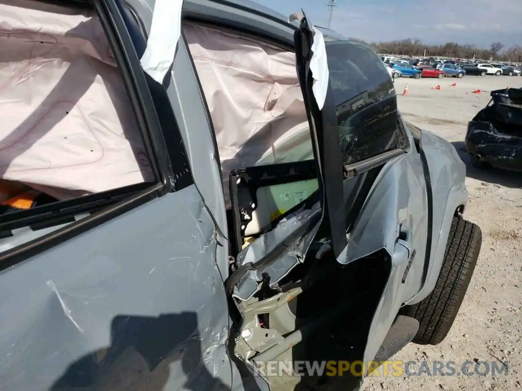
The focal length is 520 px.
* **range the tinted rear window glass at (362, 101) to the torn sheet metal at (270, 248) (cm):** 69
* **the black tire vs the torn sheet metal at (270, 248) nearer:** torn sheet metal
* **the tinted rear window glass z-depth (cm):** 206
